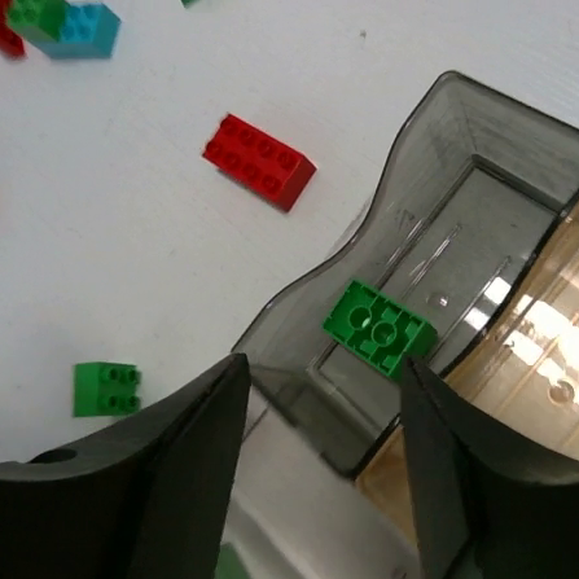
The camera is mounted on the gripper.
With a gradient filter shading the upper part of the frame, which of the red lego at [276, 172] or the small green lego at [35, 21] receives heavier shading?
the small green lego
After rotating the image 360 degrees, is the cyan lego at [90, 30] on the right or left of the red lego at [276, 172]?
left
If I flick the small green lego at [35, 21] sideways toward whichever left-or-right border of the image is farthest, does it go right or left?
right
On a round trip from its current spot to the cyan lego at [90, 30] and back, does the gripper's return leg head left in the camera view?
no
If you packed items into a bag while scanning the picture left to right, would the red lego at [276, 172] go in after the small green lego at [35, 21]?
yes
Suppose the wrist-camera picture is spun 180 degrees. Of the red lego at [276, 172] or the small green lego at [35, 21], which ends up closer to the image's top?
the red lego
